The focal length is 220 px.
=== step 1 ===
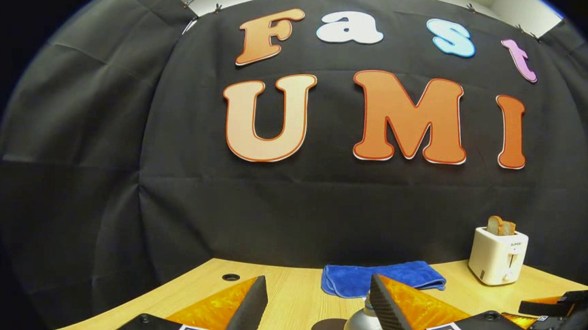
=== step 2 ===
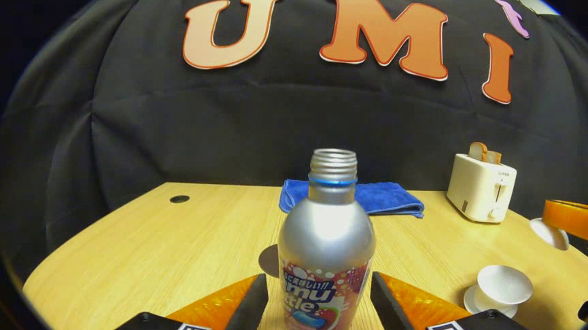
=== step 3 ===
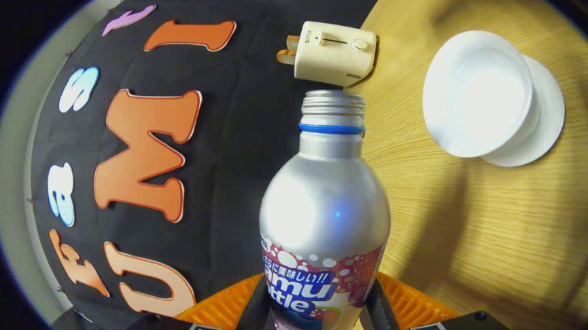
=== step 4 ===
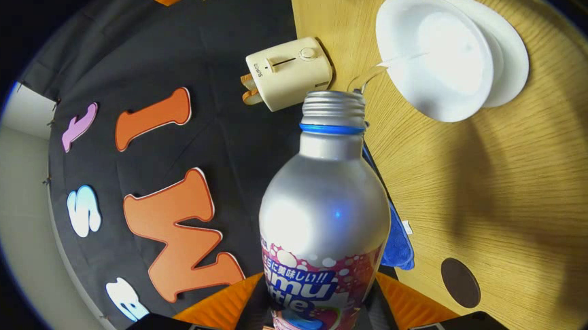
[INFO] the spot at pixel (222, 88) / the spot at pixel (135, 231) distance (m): 0.53
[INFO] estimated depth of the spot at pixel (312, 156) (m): 0.09
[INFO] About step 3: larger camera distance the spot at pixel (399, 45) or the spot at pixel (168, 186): spot at pixel (168, 186)
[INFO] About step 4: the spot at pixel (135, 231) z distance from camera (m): 0.51
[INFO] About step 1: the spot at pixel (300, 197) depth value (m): 0.60
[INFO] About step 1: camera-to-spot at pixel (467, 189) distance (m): 0.52
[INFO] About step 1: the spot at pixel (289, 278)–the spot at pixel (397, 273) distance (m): 0.31
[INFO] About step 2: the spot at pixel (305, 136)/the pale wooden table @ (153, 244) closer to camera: pale wooden table @ (153, 244)
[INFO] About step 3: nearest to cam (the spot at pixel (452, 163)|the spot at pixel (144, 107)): spot at pixel (452, 163)
